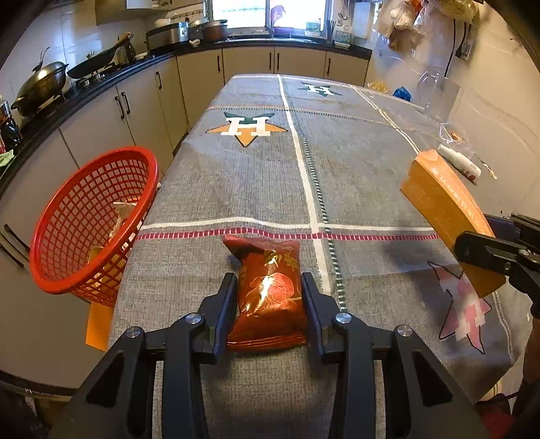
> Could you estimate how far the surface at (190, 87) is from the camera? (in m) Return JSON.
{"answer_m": 1.263}
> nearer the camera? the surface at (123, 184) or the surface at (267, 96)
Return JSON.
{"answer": "surface at (123, 184)"}
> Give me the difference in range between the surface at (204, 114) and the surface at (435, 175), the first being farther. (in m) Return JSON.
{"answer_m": 0.181}
